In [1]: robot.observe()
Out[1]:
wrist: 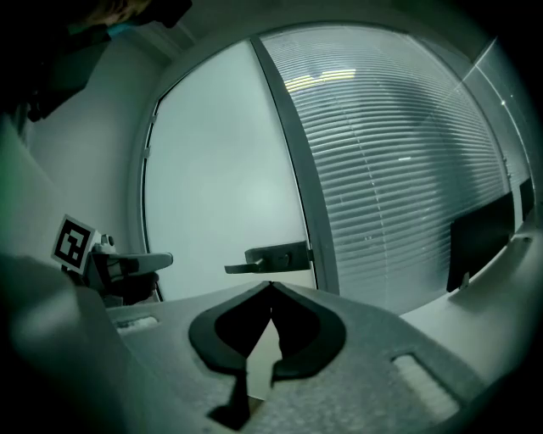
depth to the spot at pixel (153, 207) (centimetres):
54.5
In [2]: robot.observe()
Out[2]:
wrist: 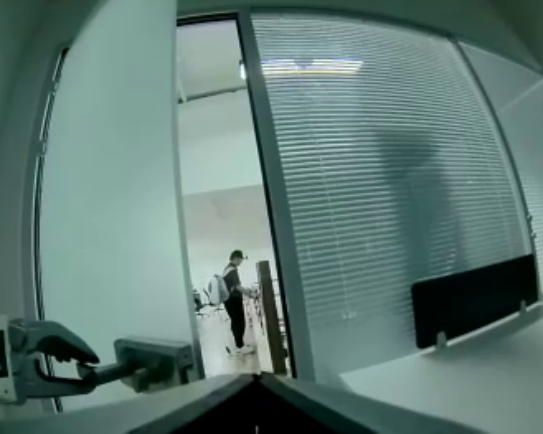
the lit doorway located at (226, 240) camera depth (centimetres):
294.5
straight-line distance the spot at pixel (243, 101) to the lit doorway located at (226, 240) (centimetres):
167.2
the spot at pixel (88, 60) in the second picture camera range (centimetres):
85.0
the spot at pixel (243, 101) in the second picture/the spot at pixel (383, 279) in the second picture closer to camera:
spot at pixel (383, 279) in the second picture
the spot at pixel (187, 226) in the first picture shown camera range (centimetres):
46.1
